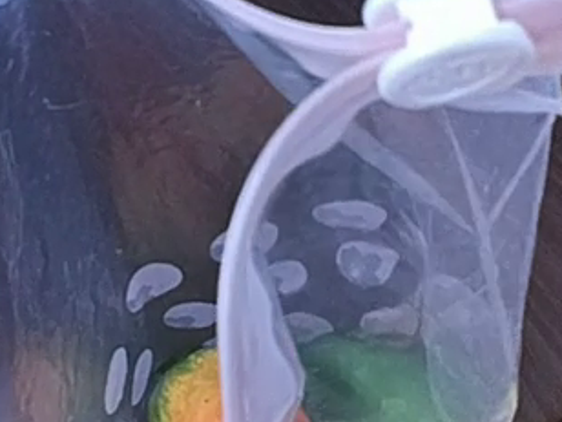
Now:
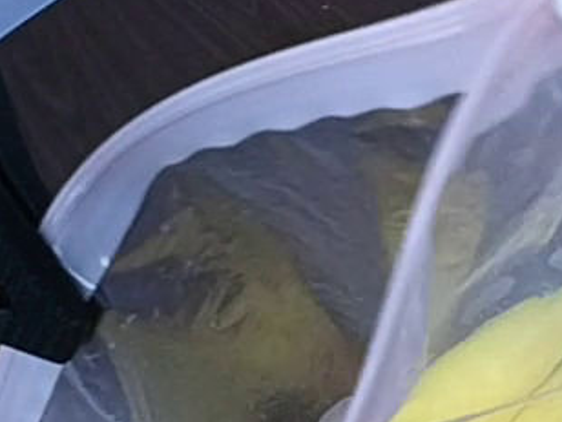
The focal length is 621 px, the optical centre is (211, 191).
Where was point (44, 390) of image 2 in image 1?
moved
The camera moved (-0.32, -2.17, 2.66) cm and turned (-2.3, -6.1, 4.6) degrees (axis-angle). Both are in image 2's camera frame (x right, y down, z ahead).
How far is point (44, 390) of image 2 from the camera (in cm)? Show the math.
Match in image 1: it moved, so can't triangulate
Depth ≈ 12.9 cm
